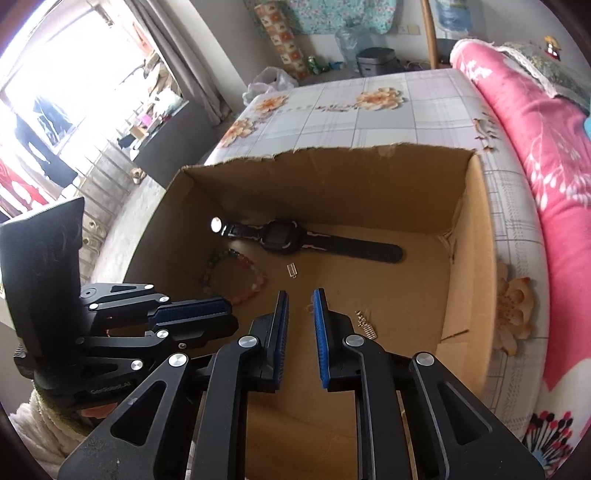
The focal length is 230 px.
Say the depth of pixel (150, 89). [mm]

The depth of pixel (150, 89) is 1240mm.

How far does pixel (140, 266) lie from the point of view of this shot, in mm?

Pixel (140, 266) has a depth from the camera of 193mm.

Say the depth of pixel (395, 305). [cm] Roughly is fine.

Pixel (395, 305) appears at a camera distance of 19cm.

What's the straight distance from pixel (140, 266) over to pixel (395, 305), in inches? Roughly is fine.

A straight line from pixel (140, 266) to pixel (395, 305) would be 10in long.

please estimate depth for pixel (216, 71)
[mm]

Measured from the camera, pixel (216, 71) is 1292mm away.

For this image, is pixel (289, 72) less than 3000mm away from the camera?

yep

